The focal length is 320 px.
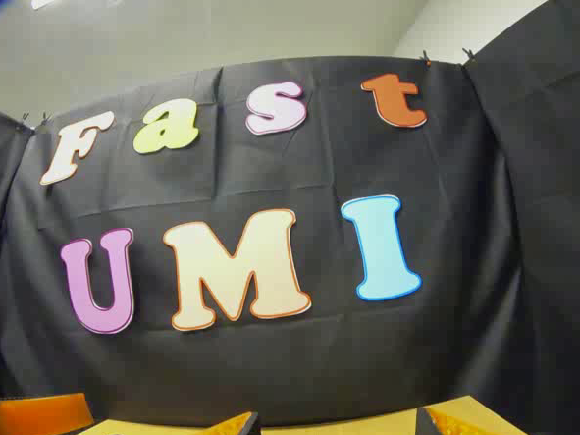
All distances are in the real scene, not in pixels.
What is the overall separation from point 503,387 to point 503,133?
3.167 ft

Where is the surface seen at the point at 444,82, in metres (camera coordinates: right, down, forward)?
(0.559, -0.634, 1.028)

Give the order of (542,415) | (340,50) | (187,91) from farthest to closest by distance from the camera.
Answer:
(340,50), (187,91), (542,415)

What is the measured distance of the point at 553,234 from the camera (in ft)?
2.235

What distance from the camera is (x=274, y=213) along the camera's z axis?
0.839 metres

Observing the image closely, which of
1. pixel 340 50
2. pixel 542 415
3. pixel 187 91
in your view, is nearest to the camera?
pixel 542 415

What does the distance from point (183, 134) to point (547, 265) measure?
1.214 metres

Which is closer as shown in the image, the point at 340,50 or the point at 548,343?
the point at 548,343

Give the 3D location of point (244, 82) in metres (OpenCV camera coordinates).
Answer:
(-0.175, -0.553, 1.030)

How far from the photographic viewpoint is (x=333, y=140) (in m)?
0.924

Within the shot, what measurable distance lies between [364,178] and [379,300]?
391mm

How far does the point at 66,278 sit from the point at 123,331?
0.954 feet

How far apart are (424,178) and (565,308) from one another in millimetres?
615

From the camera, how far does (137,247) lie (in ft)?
2.666

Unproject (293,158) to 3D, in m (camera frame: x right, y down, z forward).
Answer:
(0.008, -0.195, 0.904)

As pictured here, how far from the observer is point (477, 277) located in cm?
76.8

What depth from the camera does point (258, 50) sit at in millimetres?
1942

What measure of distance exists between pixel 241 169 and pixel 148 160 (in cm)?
31.3

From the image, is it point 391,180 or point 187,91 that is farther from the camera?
point 187,91

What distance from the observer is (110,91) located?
1.269m

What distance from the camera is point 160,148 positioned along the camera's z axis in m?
0.935

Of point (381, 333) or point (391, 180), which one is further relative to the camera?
point (391, 180)

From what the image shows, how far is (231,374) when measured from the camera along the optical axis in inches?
27.41
